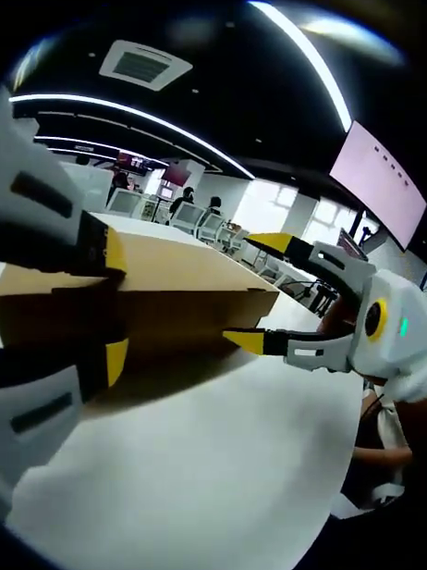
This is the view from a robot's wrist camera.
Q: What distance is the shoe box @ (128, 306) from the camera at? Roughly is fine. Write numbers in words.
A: One hundred thirteen millimetres.
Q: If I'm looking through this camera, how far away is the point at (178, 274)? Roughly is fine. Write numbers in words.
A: One hundred sixty-five millimetres.
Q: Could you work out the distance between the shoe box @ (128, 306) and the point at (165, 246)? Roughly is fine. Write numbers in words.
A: One hundred twenty-five millimetres.
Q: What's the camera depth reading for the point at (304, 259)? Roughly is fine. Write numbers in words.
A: One hundred sixty-two millimetres.
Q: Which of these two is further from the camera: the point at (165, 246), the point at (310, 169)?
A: The point at (310, 169).
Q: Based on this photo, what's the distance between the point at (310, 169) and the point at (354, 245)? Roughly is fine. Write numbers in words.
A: Three thousand eight hundred seventy-five millimetres.
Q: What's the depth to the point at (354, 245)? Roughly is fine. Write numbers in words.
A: Seven hundred nineteen millimetres.
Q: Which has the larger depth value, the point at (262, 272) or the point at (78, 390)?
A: The point at (262, 272).
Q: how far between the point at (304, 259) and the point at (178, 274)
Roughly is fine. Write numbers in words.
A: One hundred thirteen millimetres.
